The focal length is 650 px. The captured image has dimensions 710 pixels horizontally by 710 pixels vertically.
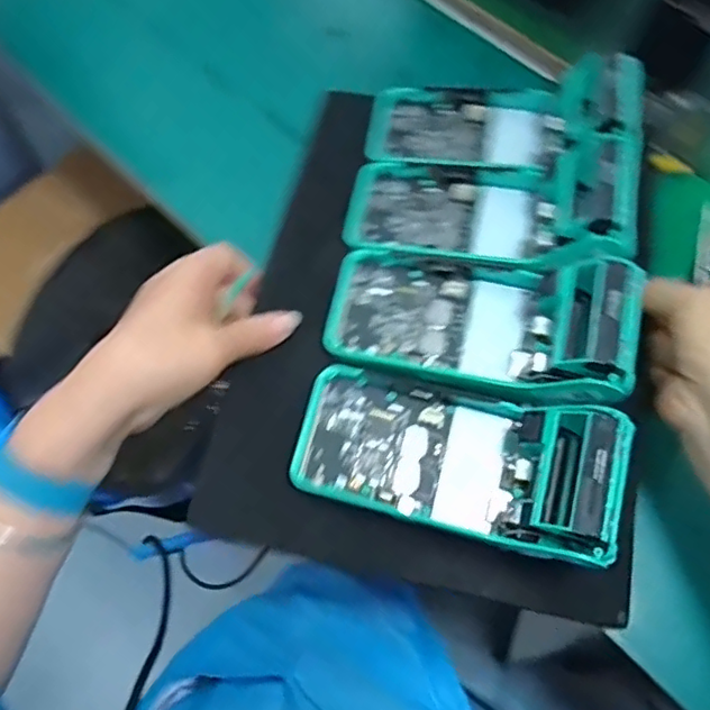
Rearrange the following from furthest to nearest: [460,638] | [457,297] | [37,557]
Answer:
[460,638] > [457,297] > [37,557]

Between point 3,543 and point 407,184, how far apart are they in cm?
33.0

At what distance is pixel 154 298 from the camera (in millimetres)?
364

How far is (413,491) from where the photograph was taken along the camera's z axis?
368 millimetres

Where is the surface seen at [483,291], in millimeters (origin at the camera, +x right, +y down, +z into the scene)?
(81, -40, 408)

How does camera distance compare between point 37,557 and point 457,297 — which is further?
point 457,297

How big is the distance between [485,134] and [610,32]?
20.1 cm

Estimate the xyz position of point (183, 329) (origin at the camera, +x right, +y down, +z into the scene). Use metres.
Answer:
(-0.095, -0.014, 0.361)

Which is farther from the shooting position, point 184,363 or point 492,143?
point 492,143

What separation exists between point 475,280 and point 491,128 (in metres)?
0.14

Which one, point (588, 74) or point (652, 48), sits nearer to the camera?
point (588, 74)

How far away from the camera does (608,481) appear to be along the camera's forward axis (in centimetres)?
31.8

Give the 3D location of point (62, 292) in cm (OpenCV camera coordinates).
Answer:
(-25.9, -5.5, 57.5)

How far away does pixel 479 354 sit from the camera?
1.304ft

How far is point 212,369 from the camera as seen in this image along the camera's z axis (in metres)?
0.37

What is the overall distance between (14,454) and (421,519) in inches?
8.65

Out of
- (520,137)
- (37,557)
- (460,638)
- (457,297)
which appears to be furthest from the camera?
(460,638)

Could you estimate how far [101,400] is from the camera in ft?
1.14

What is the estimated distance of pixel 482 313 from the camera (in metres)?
0.40

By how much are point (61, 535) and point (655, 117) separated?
0.49 metres

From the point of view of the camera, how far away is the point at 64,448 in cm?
34.3

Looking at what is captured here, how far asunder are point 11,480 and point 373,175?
295 millimetres

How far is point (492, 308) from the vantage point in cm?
40.4
